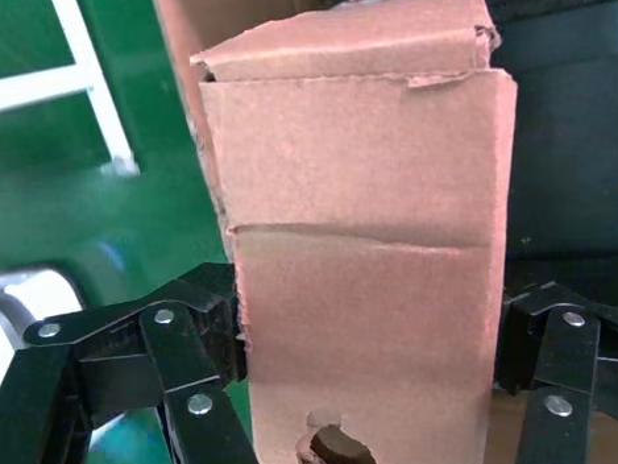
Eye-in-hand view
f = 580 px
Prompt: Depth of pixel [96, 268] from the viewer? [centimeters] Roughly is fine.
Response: 179 cm.

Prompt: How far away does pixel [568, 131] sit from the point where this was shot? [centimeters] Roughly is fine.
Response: 46 cm.

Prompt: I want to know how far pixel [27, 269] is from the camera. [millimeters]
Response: 1889 mm.

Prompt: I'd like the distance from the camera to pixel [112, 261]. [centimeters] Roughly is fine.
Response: 175 cm.

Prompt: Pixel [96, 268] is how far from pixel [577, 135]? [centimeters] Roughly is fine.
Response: 160 cm.

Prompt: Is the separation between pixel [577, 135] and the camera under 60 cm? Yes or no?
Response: Yes.

